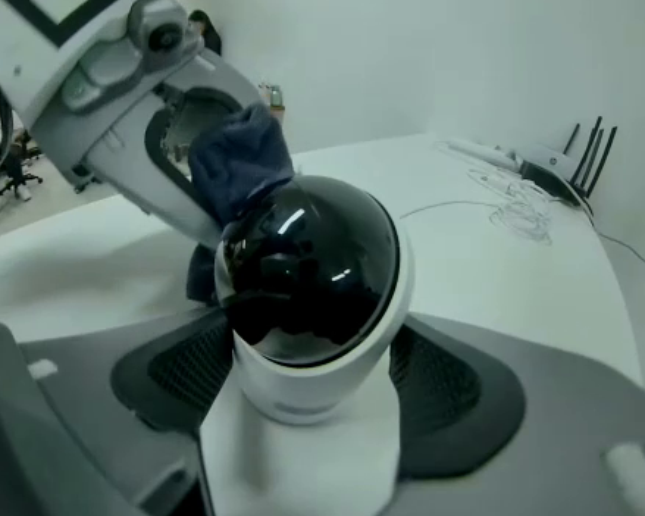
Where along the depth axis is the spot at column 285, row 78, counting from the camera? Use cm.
about 105.1 cm

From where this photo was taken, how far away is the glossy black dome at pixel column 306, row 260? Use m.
about 0.060 m

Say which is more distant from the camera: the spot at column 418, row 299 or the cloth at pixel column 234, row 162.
the spot at column 418, row 299

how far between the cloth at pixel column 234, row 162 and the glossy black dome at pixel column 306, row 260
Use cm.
about 7.5 cm

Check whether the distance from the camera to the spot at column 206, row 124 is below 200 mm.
yes

